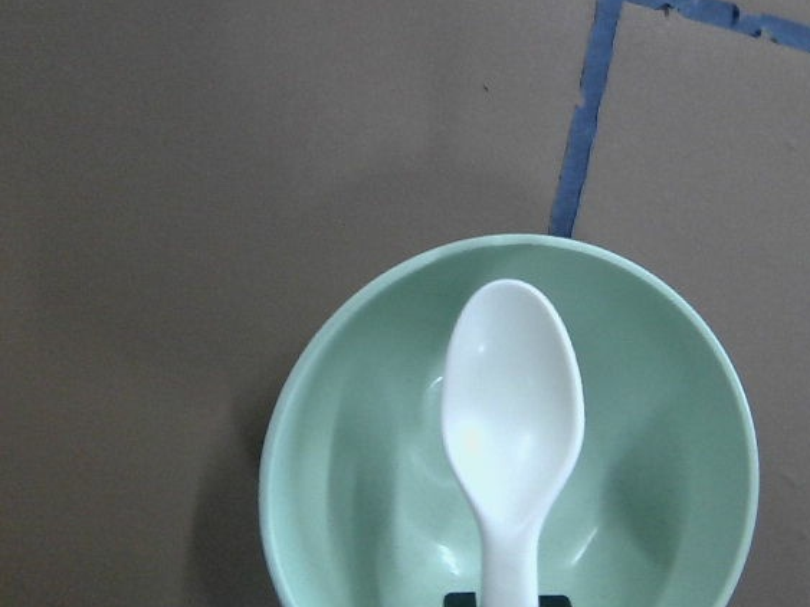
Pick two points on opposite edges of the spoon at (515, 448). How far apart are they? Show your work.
True size ≈ 3.2 cm
Endpoints: (446, 448), (579, 448)
Size in the image = 579 - 446 = 133 px
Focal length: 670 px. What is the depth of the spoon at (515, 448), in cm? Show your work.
Depth = focal length · true size / size in the image = 670 · 3.2 / 133 = 16.1 cm
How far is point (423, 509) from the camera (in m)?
0.219
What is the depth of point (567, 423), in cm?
16.5
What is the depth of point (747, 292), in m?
0.248
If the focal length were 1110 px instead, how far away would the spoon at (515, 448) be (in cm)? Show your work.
Depth = focal length · true size / size in the image = 1110 · 3.2 / 133 = 26.7 cm
